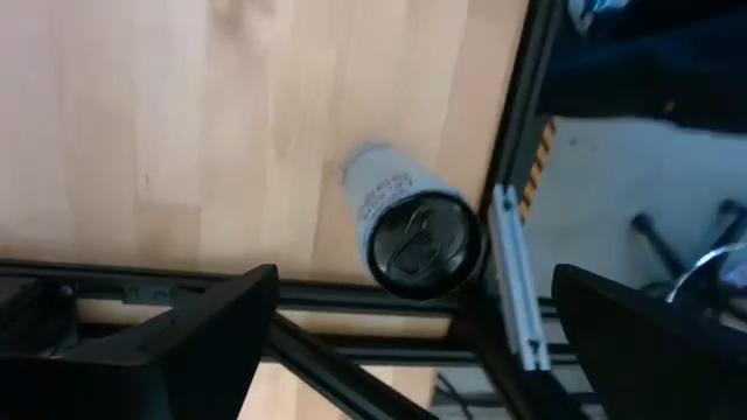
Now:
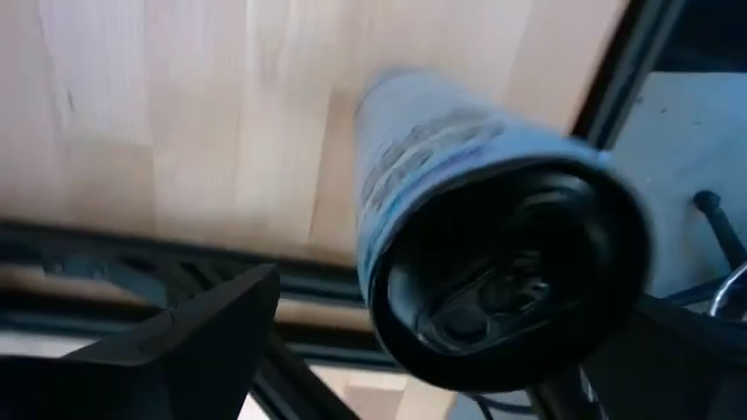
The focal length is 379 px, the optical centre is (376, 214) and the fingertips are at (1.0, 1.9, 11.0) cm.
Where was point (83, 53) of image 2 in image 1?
[159, 148]
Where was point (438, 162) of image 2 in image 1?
[387, 197]
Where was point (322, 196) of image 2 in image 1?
[320, 233]
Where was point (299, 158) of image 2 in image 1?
[303, 207]
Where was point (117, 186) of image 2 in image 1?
[175, 235]
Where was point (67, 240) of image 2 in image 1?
[140, 277]
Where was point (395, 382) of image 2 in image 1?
[385, 373]
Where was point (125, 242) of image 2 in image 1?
[180, 275]
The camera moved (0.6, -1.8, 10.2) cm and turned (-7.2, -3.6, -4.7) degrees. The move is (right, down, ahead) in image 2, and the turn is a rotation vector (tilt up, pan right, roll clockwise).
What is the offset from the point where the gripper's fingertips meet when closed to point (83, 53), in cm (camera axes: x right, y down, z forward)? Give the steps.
Same point in image 1: (159, 148)
Lens distortion: small
Corrected for the turn = (159, 148) rotated by (7.2, 3.6, 4.7) degrees = (191, 84)
Disparity in x = 191 − 83 = 108 px
Pixels from centre = 191 − 376 = -185 px
Depth = (focal length × move right − pixels from centre × move ahead) / disparity = (379 × 0.6 − (-185) × 10.2) / 108 = (227.4 − (-1887)) / 108 = 2114.4 / 108 = 19.6 cm
Right of the camera ≈ -15.4 cm
Down from the camera ≈ -8.5 cm
From the fingertips = (right, down, depth) − fingertips = (-15.4, -8.5, 19.6) − (1.0, 1.9, 11.0) = (-16.4, -10.4, 8.6) cm
Would closing now pinch that exact spot? no
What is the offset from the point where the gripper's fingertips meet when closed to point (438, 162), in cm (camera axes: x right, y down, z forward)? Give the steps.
Same point in image 1: (387, 197)
Lens distortion: small, but there's too little parallax to triangulate reliably
Depth ≈ 7.5 cm
Right of the camera = (x − centre x) × depth / focal length = (438 − 376) × 7.5 / 379 = 1.2 cm
Down from the camera = (y − centre y) × depth / focal length = (162 − 214) × 7.5 / 379 = -1.0 cm
From the fingertips = (right, down, depth) − fingertips = (1.2, -1.0, 7.5) − (1.0, 1.9, 11.0) = (0.2, -2.9, -3.5) cm
Would closing now pinch that exact spot? no
